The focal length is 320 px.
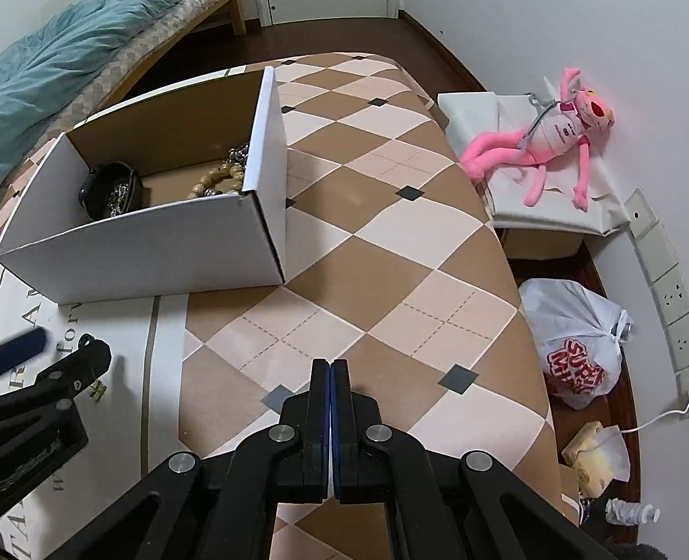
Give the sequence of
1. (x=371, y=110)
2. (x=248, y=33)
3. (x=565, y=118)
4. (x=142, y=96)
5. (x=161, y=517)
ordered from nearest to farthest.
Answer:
(x=161, y=517), (x=142, y=96), (x=371, y=110), (x=565, y=118), (x=248, y=33)

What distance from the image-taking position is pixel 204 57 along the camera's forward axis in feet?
4.489

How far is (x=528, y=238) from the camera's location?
541mm

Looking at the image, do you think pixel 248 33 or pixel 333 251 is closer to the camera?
pixel 333 251

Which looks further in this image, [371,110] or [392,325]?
[371,110]

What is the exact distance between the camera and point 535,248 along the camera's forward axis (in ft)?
1.858

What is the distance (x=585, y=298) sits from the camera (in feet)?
1.496

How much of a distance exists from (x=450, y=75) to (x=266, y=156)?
142.7 centimetres

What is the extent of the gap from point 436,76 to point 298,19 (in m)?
1.193

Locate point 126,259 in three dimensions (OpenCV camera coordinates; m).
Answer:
(-0.104, -0.010, 0.129)

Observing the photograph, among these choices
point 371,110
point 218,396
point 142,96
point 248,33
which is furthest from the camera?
point 248,33

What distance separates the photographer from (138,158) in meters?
0.199

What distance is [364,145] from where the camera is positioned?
0.730 feet

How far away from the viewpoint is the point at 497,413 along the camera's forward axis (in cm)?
12.6

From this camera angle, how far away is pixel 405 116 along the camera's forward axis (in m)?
0.241

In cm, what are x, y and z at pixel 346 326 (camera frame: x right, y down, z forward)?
(0.1, 2.2, 15.5)

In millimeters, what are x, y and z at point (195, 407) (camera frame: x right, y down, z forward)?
(-72, 62, 135)

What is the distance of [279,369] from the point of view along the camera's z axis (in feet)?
0.477

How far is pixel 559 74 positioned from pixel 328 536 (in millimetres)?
936

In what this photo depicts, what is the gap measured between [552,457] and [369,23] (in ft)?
7.375

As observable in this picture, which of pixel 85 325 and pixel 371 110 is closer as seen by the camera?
pixel 85 325

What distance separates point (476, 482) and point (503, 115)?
813mm

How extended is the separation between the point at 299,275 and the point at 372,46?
1.668 meters
